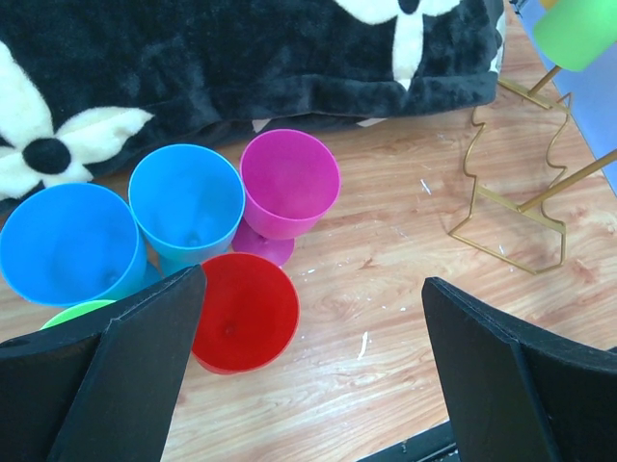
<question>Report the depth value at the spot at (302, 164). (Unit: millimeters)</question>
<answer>The camera is 345mm from the spot at (302, 164).</answer>
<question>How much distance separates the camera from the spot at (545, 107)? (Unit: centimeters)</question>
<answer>It's 68cm away.</answer>
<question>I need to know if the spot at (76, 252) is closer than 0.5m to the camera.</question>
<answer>yes</answer>
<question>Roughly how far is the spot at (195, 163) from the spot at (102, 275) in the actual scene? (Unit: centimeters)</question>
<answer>~14cm</answer>
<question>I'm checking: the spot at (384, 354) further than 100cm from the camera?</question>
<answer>no</answer>
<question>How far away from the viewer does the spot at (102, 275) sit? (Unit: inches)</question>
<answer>Roughly 13in.</answer>
